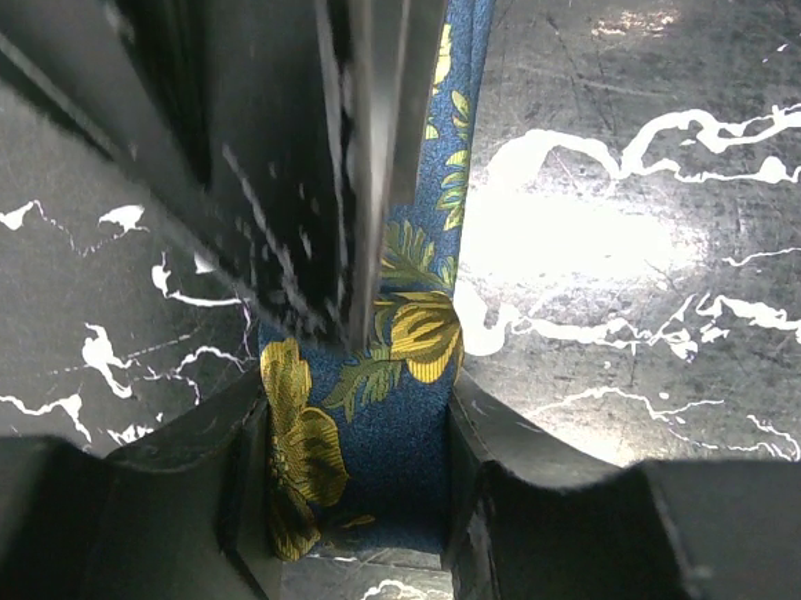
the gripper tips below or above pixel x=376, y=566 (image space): Above.
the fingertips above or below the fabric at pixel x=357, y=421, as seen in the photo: Above.
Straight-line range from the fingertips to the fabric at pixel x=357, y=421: 5.0 centimetres.
